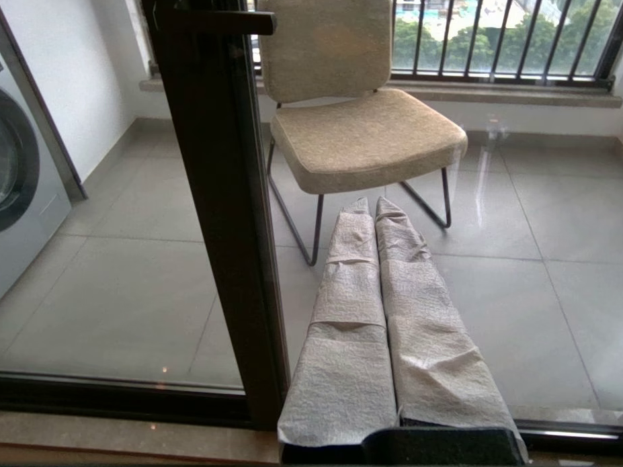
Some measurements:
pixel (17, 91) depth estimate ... 1.41 metres
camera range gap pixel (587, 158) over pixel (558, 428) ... 0.82 metres
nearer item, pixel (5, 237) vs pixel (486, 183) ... pixel (5, 237)
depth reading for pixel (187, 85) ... 0.52 metres
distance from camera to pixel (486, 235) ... 1.56 metres
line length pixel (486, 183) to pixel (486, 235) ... 0.30 metres
